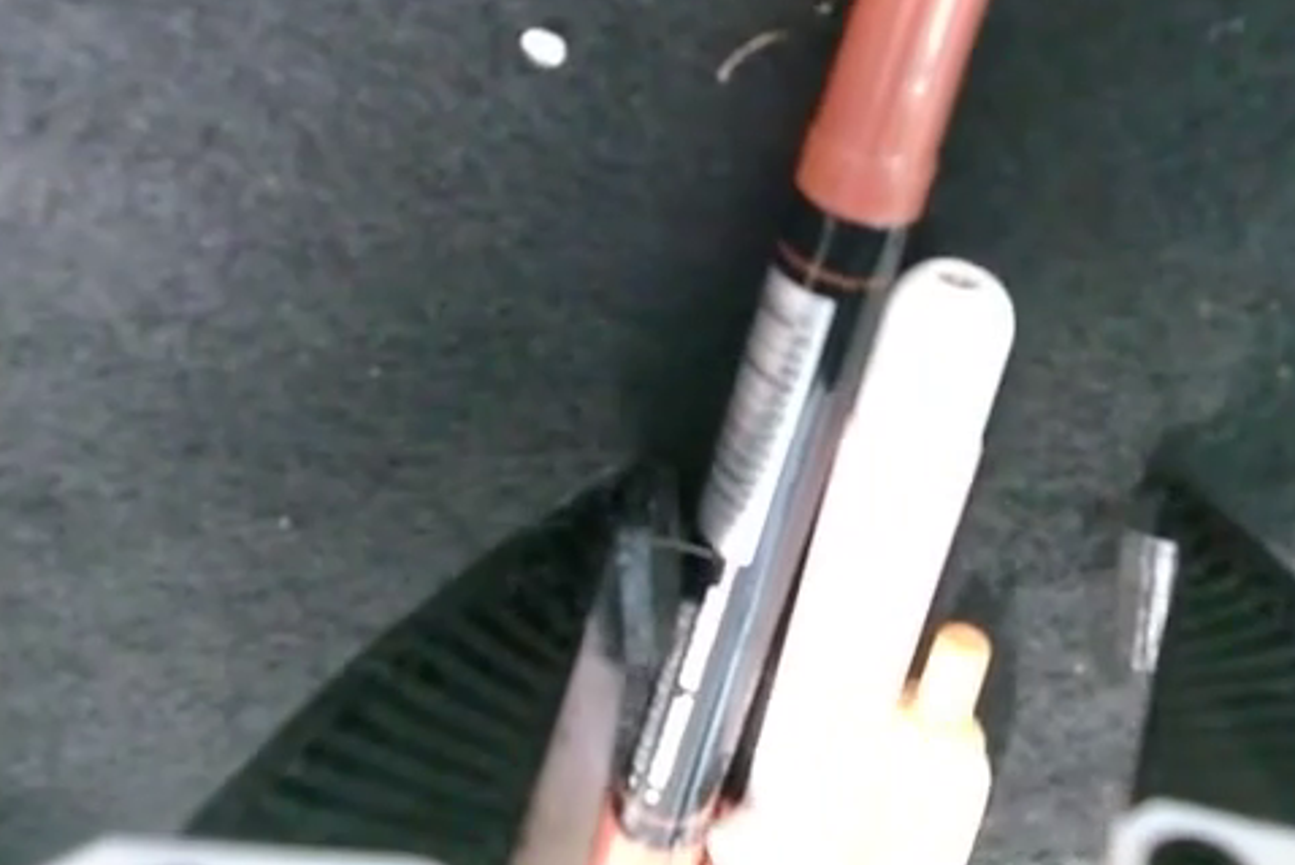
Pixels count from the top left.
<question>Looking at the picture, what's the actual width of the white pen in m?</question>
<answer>0.014 metres</answer>
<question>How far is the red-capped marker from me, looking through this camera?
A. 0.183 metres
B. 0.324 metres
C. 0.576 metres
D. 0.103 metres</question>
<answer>D</answer>
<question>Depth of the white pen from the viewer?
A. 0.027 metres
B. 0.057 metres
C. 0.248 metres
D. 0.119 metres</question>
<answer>D</answer>
